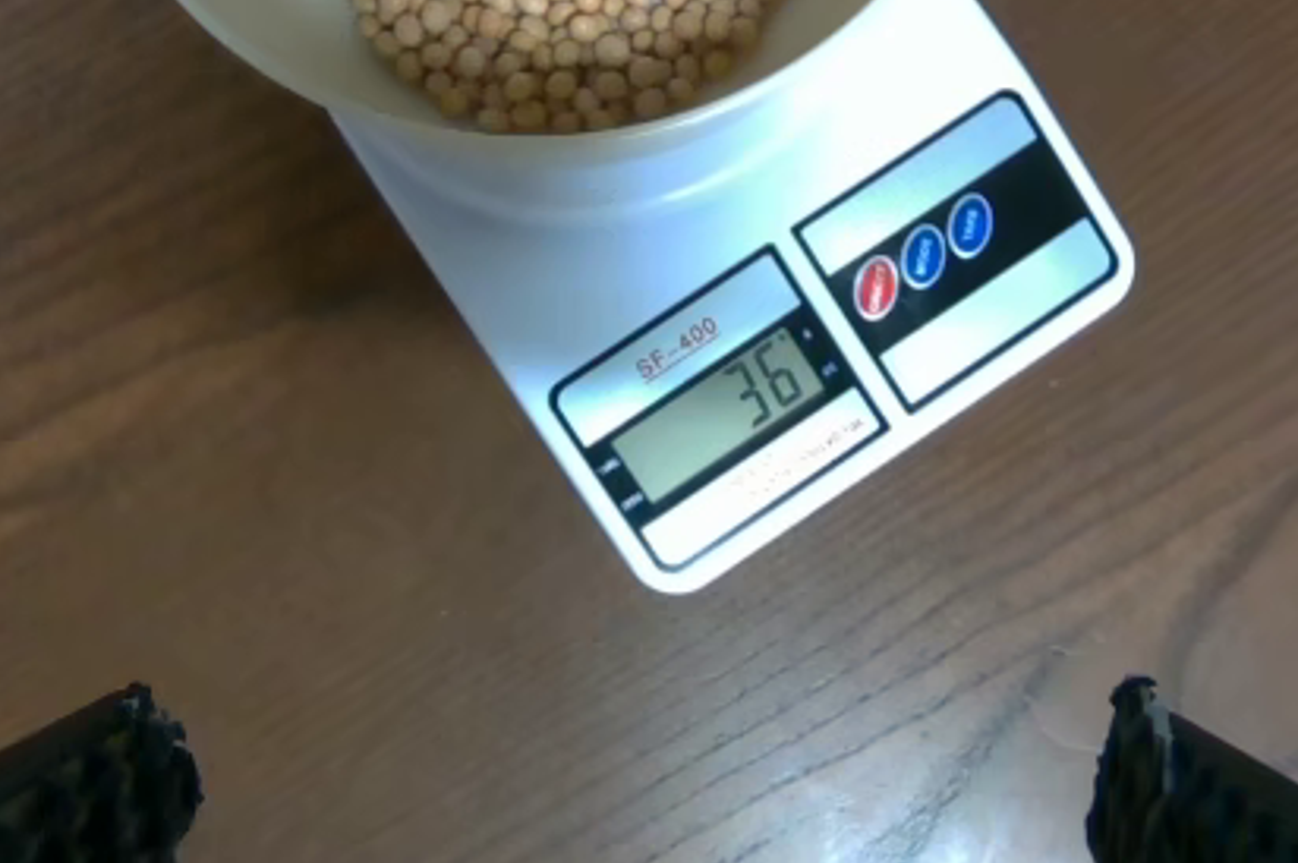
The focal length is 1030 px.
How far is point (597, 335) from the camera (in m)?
0.251
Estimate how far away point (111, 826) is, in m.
0.089
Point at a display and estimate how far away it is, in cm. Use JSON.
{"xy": [763, 385], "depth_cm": 25.3}
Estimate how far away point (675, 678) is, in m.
0.266
